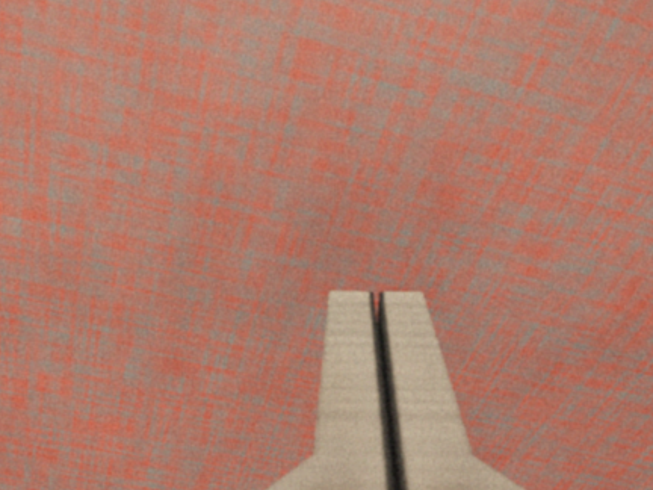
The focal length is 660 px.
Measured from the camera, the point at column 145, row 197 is 16 cm away.
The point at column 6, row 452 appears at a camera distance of 22 cm.
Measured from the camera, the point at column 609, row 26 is 14 cm away.
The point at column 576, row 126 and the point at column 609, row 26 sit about 2 cm from each other.
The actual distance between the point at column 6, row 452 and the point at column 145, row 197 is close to 12 cm.
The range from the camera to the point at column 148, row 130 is 15 cm.
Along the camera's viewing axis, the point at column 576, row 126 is 15 cm out.
